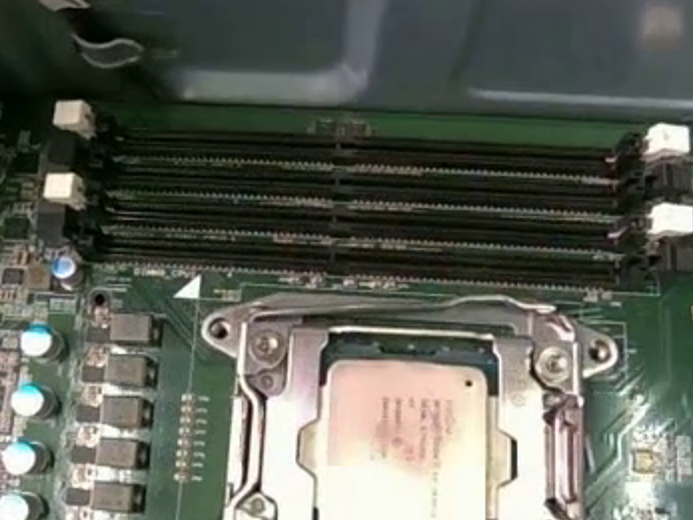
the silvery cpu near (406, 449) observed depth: 184mm.
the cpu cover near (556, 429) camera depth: 189mm.
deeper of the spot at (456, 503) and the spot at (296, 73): The spot at (296, 73).
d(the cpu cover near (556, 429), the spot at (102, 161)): 130mm.
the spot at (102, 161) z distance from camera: 199mm.
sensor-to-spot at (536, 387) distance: 191mm.
